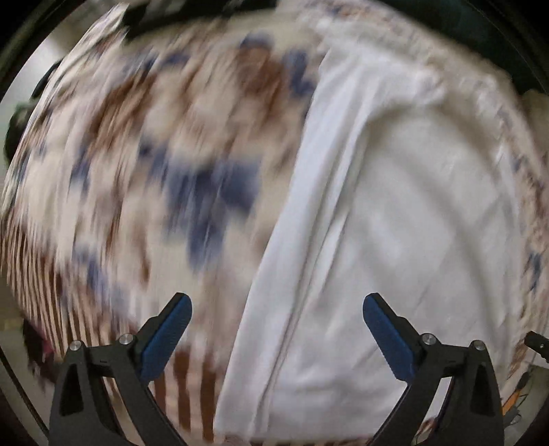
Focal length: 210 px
Input: Where along the depth axis is the white garment @ 394,213, counting from the camera?
Output: 18.1 centimeters
Input: Is the spot at 373,325 or the spot at 245,270 the nearer one?
Output: the spot at 373,325
Input: What's the camera depth reading for the patterned cloth @ 144,144?
Output: 20.4 centimeters
Input: Estimate the distance between the camera and the spot at 154,301.
Output: 19.2 centimeters
Input: How far from the camera would you say the spot at 325,383 is?
Output: 17.2 centimeters
